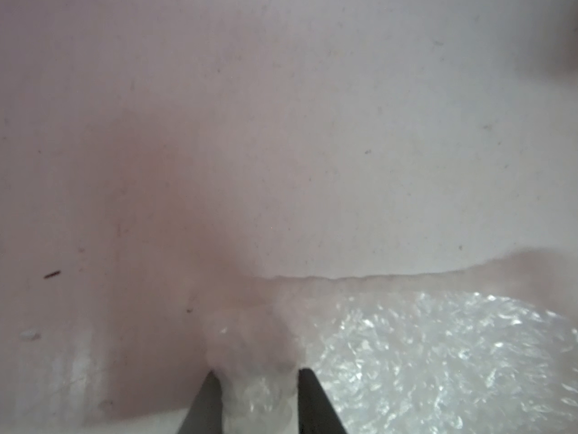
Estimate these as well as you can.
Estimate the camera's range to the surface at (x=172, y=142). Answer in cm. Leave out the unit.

7.5

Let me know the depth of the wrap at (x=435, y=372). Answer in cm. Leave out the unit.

11.7

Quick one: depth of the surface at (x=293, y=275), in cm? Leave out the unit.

9.4

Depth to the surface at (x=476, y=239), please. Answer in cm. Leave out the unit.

11.3

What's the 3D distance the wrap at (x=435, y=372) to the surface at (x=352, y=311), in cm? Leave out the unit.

4.3

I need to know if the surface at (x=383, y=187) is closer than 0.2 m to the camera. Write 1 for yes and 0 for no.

1

